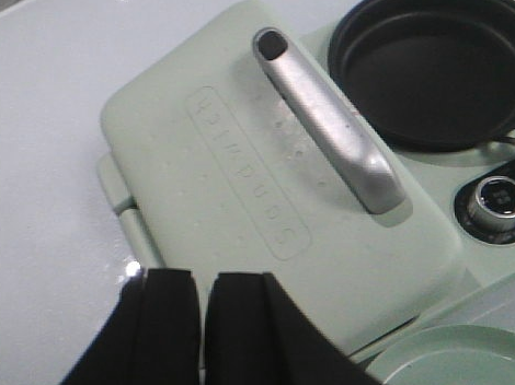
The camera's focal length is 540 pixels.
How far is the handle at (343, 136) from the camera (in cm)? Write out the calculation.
Physical size: about 13.8 cm
Opposite edges: (263, 30), (395, 205)
Size in pixels = sqrt((395 - 263)^2 + (205 - 30)^2) = 219 px
Depth = focal length * physical size / size in pixels = 540 * 13.8 / 219 = 34.0 cm
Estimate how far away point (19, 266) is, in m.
0.487
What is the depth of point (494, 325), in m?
0.390
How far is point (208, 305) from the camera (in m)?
0.106
